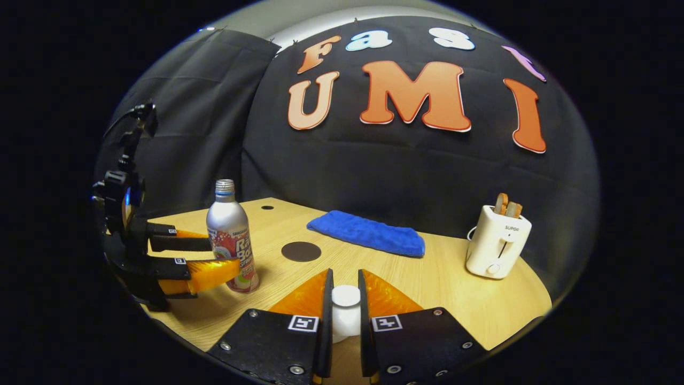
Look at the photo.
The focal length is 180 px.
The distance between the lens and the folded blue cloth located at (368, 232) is 0.50 meters.
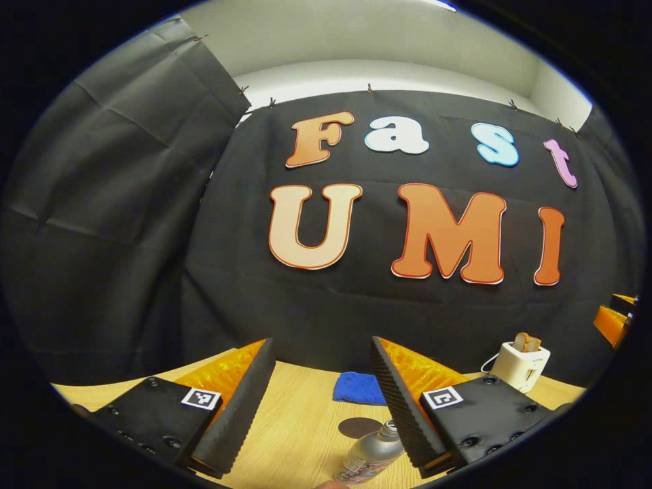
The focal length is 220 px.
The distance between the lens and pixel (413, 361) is 0.10 meters.
